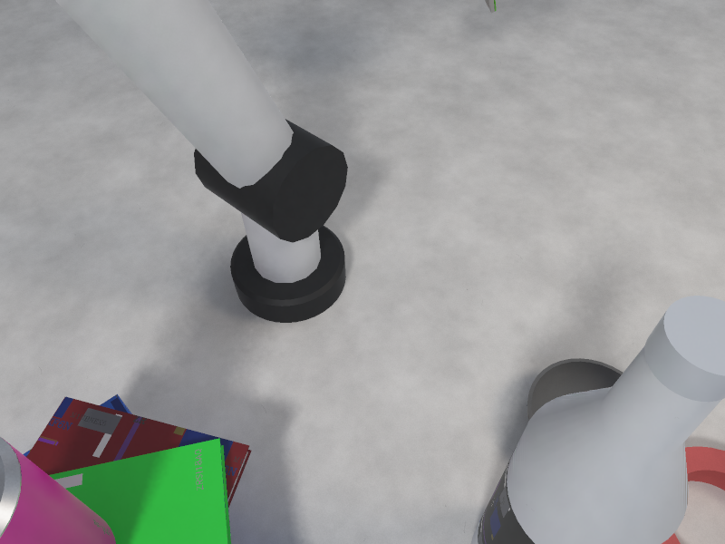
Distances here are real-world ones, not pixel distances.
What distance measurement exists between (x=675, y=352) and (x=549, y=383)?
322 mm

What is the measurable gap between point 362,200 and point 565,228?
220 millimetres

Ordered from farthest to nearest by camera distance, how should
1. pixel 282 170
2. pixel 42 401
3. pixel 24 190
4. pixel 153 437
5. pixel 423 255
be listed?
pixel 24 190, pixel 423 255, pixel 42 401, pixel 282 170, pixel 153 437

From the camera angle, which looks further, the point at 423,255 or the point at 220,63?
the point at 423,255

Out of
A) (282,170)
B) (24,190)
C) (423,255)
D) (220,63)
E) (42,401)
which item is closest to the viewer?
(220,63)

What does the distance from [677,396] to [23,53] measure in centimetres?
96.0

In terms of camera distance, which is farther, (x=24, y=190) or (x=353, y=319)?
(x=24, y=190)

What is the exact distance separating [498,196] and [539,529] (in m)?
0.436

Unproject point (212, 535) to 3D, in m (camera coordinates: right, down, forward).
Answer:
(-0.086, 0.151, 0.334)

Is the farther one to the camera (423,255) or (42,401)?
(423,255)

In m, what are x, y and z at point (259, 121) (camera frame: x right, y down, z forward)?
(-0.068, -0.100, 0.384)

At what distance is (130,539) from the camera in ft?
1.092

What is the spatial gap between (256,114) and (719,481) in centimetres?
43.4

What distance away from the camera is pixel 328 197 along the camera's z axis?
1.546 feet

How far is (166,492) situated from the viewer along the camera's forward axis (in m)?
0.349

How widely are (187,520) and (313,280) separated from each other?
0.247 meters

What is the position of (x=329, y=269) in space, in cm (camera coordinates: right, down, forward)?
(-3.1, -0.2, 54.4)

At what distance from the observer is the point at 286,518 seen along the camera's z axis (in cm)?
44.0

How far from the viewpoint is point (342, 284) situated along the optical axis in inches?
22.03

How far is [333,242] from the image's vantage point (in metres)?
0.565

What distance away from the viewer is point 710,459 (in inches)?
17.26

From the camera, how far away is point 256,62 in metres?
0.827

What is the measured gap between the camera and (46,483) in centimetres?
26.2
